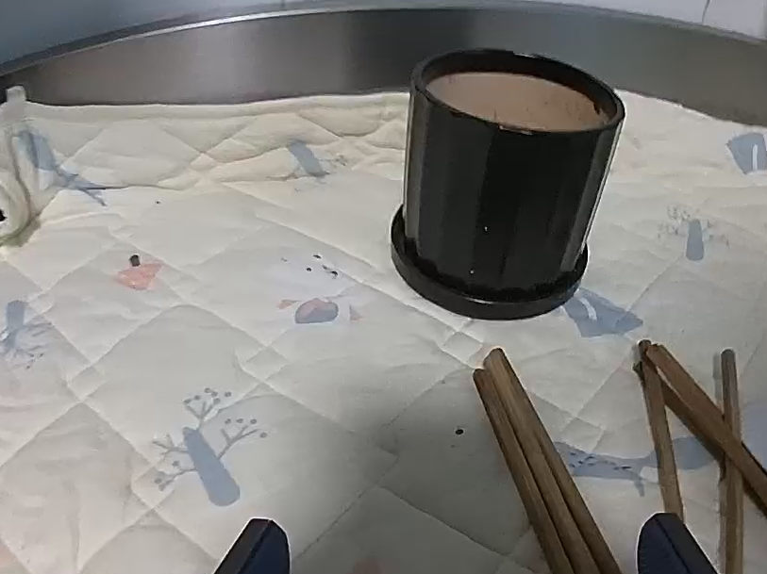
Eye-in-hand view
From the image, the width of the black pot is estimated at 0.094 m.
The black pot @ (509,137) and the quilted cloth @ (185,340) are 0.185 m apart.
